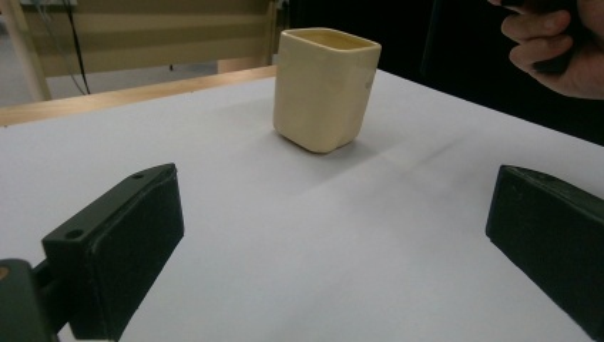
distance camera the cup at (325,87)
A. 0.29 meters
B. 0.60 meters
A.
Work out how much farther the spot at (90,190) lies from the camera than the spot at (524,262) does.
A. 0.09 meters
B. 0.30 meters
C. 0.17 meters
C.
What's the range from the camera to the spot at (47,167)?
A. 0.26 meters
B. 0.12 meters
A.
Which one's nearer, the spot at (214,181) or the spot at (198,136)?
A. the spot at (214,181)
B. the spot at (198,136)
A.
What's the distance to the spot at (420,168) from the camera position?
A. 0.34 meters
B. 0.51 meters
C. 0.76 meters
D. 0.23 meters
A.
